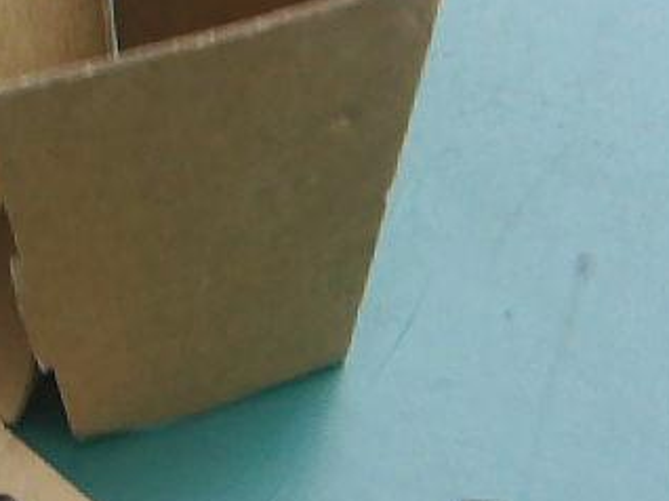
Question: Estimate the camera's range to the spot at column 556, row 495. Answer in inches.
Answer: roughly 13.9 inches

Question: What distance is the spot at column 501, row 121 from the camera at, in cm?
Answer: roughly 43.5 centimeters

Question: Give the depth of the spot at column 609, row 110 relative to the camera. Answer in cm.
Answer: roughly 44.5 centimeters

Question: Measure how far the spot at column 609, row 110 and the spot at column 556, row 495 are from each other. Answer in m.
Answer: roughly 0.170 meters

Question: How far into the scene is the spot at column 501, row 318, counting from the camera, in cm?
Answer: roughly 38.7 centimeters

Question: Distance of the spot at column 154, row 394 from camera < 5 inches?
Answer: no

